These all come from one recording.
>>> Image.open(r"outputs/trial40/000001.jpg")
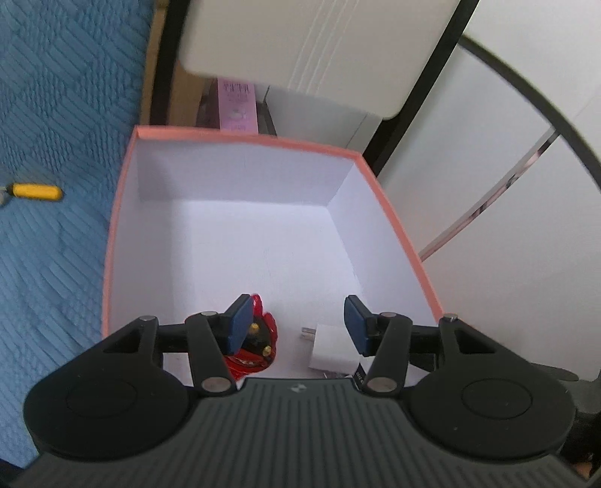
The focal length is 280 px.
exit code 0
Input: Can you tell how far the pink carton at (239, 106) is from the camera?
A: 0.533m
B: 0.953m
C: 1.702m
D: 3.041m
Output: B
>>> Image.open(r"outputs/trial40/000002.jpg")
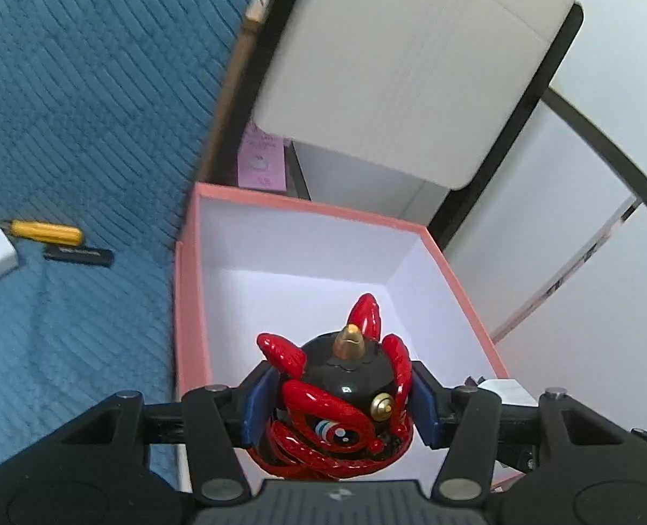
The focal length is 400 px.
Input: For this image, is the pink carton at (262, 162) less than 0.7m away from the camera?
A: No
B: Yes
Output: A
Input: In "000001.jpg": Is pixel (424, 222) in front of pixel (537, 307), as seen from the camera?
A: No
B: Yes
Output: A
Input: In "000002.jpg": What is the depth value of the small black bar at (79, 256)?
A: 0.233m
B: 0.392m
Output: B
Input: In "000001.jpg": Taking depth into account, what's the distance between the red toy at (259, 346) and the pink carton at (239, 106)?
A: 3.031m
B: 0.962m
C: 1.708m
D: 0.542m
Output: B
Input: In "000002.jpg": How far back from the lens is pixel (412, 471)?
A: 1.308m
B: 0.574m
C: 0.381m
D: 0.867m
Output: C
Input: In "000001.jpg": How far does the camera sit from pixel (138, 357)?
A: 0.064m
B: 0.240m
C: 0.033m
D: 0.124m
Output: A
